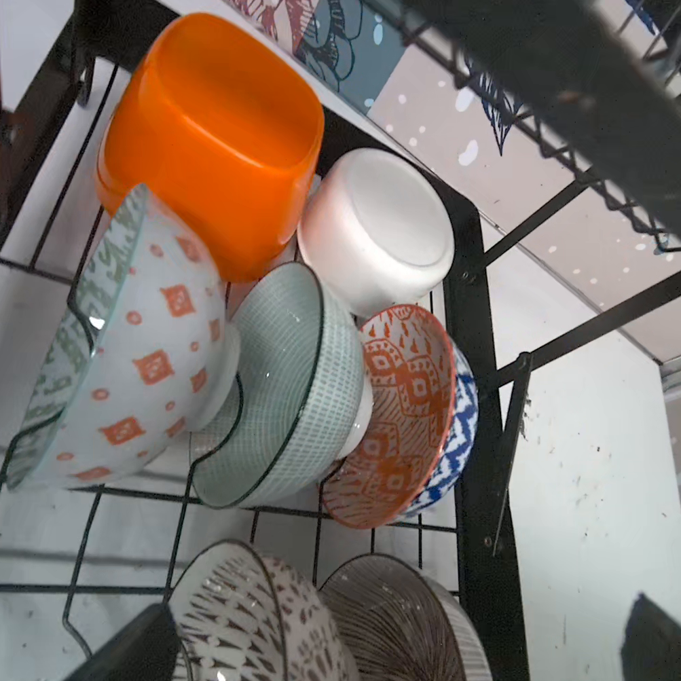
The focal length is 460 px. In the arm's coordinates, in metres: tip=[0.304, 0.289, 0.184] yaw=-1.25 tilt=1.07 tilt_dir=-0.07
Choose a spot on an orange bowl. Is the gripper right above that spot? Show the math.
Orange bowl: at (216, 123)
Spot straight below the gripper: (275, 622)
Offset right in the picture ≈ -0.048 m
Offset up in the picture ≈ 0.191 m
Picture right, in the arm's axes = (cos(yaw), sin(yaw)) = (cos(-1.25), sin(-1.25)) = (0.315, -0.949)
Picture up, in the arm's axes = (-sin(yaw), cos(yaw)) = (0.949, 0.315)
Move = offset right × picture right + offset up × picture up = -0.048 × (0.315, -0.949) + 0.191 × (0.949, 0.315) = (0.166, 0.106) m
New position = tip + move = (0.304, 0.289) + (0.166, 0.106) = (0.470, 0.395) m
Distance to move = √(0.166² + 0.106²) = 0.197 m
Lined up (within 0.02 m)? 0.197 ≥ 0.02, so no
